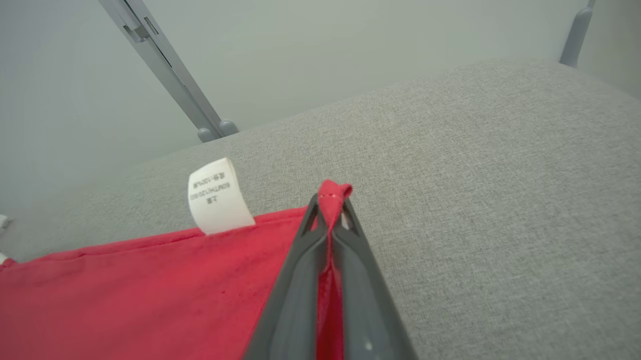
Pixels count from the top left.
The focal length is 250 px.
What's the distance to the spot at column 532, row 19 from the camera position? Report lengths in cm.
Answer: It's 55.7 cm away.
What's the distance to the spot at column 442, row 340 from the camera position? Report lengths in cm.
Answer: It's 12.3 cm away.
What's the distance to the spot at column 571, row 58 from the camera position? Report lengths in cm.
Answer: It's 61.4 cm away.
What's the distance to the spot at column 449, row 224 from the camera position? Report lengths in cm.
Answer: It's 16.3 cm away.
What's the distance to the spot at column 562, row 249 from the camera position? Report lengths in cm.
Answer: It's 13.6 cm away.
